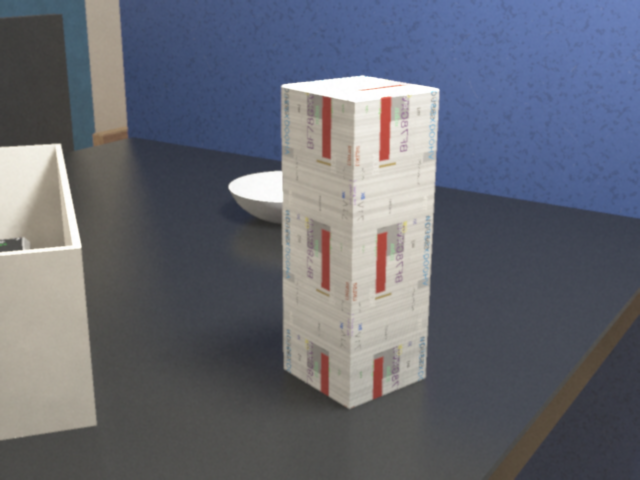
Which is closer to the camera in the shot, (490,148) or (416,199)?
(416,199)

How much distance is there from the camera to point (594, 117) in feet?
3.23

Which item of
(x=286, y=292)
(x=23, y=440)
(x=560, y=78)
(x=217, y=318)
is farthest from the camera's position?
(x=560, y=78)

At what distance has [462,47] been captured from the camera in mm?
1047

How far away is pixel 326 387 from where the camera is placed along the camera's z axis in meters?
0.59

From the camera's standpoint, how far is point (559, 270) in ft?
2.70

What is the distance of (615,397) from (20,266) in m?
0.79

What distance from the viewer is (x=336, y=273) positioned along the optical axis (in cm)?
55.4

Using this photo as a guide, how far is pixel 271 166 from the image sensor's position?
47.68 inches

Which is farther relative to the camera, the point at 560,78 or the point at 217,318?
the point at 560,78

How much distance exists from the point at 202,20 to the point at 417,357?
80.1cm

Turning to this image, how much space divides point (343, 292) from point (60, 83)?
3.449 ft

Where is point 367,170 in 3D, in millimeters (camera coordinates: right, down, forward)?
(29, -42, 528)

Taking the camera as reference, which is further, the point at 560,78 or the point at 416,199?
the point at 560,78

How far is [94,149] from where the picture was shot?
1308 mm

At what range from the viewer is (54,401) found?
0.54m

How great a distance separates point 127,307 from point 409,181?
0.985 feet

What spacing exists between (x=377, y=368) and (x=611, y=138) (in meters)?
0.53

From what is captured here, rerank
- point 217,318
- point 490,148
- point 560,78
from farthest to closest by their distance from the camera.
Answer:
point 490,148 → point 560,78 → point 217,318

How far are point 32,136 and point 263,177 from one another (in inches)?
22.72

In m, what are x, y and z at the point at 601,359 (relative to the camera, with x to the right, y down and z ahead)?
(0.226, 0.096, 0.696)

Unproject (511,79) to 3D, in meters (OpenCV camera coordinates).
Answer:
(0.227, -0.190, 1.024)

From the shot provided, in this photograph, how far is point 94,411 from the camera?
21.62 inches
